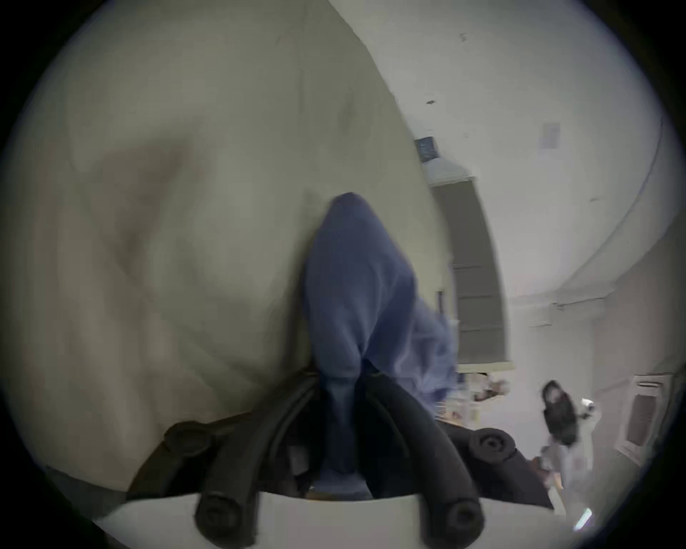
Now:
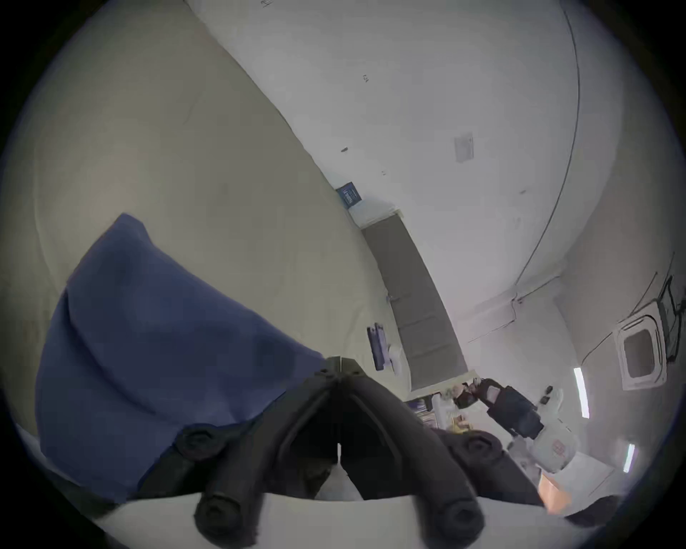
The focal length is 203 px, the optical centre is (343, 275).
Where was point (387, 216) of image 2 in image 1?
[460, 180]
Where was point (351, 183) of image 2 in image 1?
[431, 138]
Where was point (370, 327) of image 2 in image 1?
[436, 291]
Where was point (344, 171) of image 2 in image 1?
[428, 123]
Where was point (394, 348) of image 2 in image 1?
[451, 317]
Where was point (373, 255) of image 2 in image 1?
[443, 217]
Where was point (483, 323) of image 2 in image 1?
[520, 316]
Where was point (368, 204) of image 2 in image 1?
[443, 162]
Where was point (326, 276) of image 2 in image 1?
[418, 230]
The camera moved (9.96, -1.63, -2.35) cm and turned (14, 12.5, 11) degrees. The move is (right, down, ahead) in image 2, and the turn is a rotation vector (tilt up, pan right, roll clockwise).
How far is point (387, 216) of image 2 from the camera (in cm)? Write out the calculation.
In image 1: (460, 180)
Lens distortion: too large to triangulate
Depth ≈ 144.1 cm
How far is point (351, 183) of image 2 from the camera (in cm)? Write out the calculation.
In image 1: (431, 138)
Lens distortion: too large to triangulate
Depth ≈ 123.8 cm
